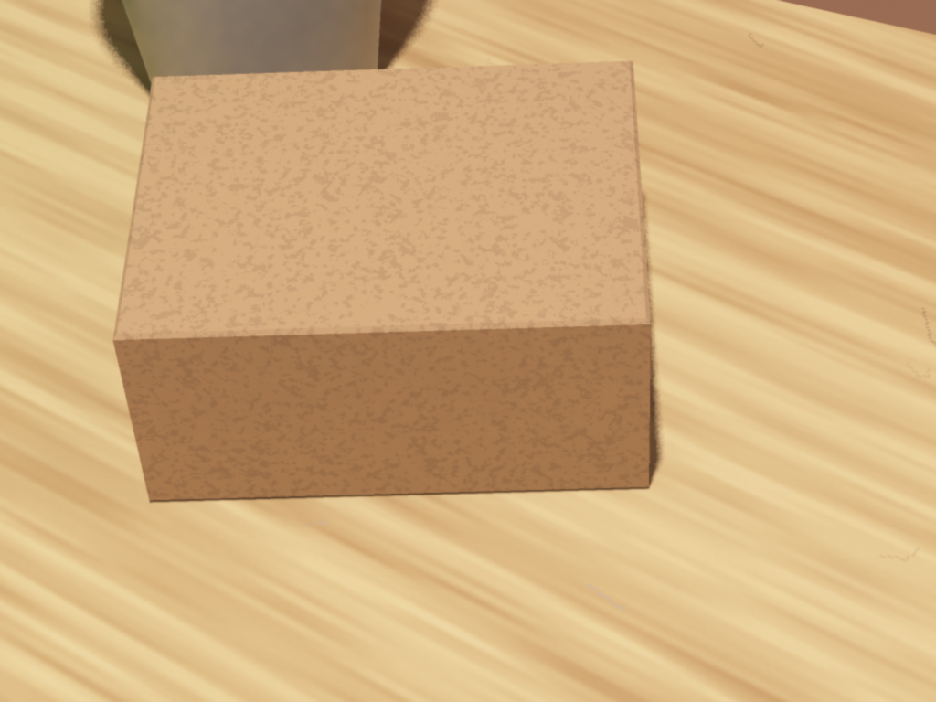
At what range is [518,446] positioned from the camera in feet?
1.47

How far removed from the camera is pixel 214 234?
0.44 meters

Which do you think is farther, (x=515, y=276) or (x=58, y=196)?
(x=58, y=196)

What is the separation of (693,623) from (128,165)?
0.577 ft

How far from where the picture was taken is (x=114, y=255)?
508 mm

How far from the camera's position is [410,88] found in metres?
0.47

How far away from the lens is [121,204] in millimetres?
519

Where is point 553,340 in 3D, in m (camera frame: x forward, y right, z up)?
(0.426, 0.015, 0.002)

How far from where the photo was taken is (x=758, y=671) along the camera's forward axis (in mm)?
425

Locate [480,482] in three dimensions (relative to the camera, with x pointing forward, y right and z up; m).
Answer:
(0.454, 0.002, -0.025)

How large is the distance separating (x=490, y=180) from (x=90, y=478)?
0.10 metres

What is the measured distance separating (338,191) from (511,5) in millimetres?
127

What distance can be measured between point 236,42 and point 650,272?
0.10 m

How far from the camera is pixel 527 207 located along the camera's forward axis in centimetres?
44.4

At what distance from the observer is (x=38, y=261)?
1.665ft

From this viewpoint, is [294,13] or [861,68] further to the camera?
[861,68]

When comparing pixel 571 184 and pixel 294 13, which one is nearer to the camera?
pixel 571 184

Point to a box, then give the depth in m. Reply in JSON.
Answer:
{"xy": [388, 283], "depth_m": 0.431}
